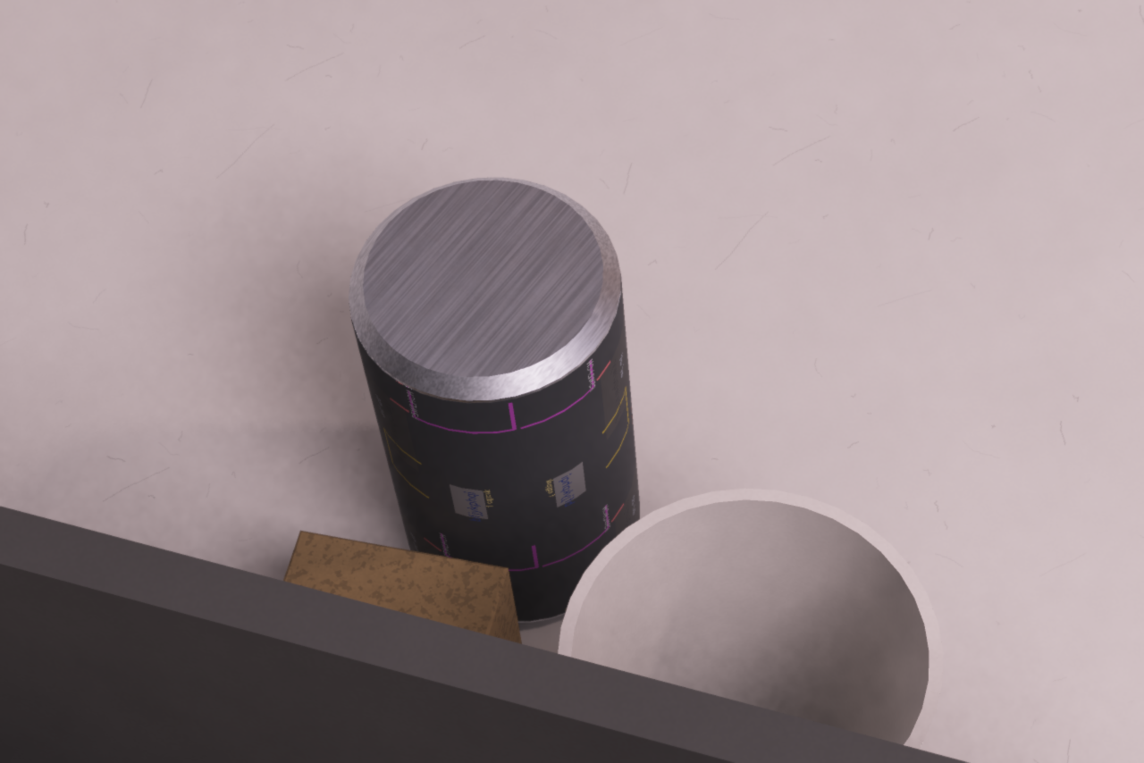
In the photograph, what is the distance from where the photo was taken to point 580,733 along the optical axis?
39.5 centimetres

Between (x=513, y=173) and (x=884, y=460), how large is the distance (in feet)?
0.502

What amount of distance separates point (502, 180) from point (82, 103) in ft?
0.772

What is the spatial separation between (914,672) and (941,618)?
0.119 meters

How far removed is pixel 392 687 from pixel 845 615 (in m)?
0.176

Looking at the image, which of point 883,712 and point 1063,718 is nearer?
point 883,712

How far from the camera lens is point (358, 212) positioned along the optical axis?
72.9cm

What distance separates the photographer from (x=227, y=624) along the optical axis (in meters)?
0.405

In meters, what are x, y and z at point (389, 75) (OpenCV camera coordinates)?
(-0.059, -0.099, 0.759)

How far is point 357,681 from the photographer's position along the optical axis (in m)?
0.407

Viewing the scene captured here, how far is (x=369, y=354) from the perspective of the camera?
1.827ft

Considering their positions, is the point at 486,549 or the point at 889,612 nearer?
the point at 889,612

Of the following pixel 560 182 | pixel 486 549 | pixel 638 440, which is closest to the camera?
pixel 486 549

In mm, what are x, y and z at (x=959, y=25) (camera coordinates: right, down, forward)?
(125, -115, 755)

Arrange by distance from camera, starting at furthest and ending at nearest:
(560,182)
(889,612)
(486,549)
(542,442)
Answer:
(560,182), (486,549), (542,442), (889,612)

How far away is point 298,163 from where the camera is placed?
74.1 centimetres

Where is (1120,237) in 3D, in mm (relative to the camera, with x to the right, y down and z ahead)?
(165, -43, 705)

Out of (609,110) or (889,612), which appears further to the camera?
(609,110)

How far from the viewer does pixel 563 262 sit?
56.3cm

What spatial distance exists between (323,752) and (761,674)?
17.4 cm

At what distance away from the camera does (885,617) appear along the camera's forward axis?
21.12 inches

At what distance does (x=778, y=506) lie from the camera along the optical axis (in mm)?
533

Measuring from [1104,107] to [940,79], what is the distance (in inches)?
2.03
